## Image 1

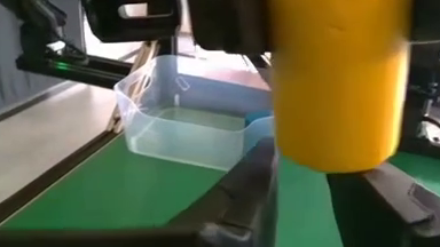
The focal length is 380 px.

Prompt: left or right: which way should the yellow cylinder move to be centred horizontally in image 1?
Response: Left.

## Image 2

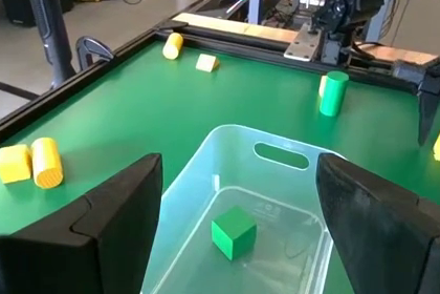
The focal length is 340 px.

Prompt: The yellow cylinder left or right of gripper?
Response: Left.

